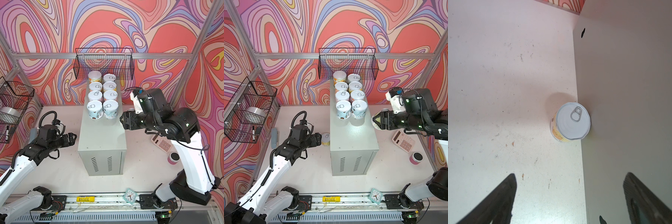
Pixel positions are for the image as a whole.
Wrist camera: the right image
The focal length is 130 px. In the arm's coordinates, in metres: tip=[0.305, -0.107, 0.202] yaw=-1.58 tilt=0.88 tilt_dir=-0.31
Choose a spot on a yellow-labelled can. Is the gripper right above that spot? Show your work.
Yellow-labelled can: at (572, 121)
Where the gripper would land: (537, 168)
Offset right in the image ≈ 0.056 m
Offset up in the image ≈ 0.084 m
Image right, in the arm's axes = (cos(yaw), sin(yaw)) = (cos(-1.58), sin(-1.58)) = (-0.009, -1.000)
Image up, in the arm's axes = (-sin(yaw), cos(yaw)) = (1.000, -0.009)
Move = offset right × image right + offset up × image up = 0.056 × (-0.009, -1.000) + 0.084 × (1.000, -0.009) = (0.083, -0.057) m
Goal = tip + move = (0.305, -0.107) + (0.083, -0.057) = (0.388, -0.164) m
Distance to move = √(0.083² + (-0.057)²) = 0.101 m
Lined up (within 0.02 m)? 0.101 ≥ 0.02, so no
